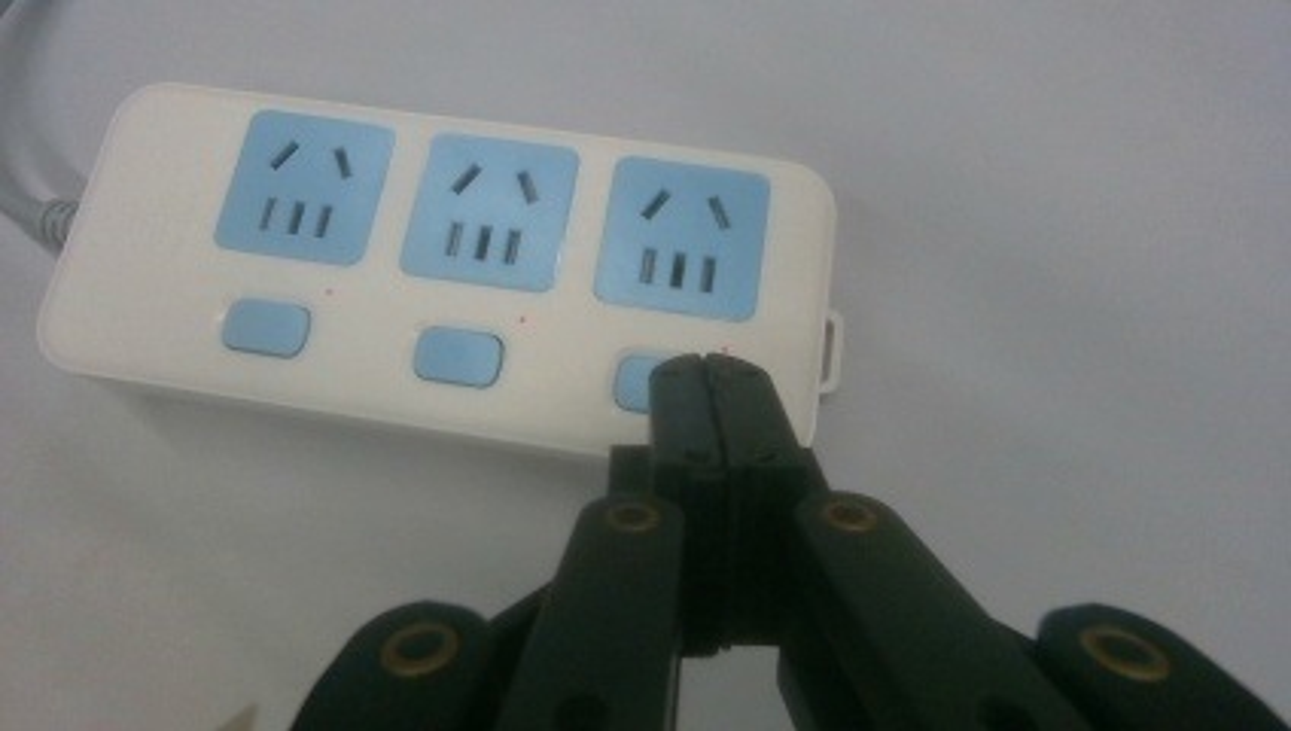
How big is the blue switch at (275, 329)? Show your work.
Physical size ~ 1.7 cm
Edges: (227, 321), (305, 334)
Size in pixels = sqrt((305 - 227)**2 + (334 - 321)**2) = 79 px
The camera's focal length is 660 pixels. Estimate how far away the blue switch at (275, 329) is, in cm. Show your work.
Distance = focal length * physical size / size in pixels = 660 * 1.7 / 79 = 14.2 cm
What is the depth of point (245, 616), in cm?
15.3
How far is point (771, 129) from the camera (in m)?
0.179
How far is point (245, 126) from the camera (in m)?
0.149
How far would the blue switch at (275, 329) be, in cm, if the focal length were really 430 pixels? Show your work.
Distance = focal length * physical size / size in pixels = 430 * 1.7 / 79 = 9.3 cm
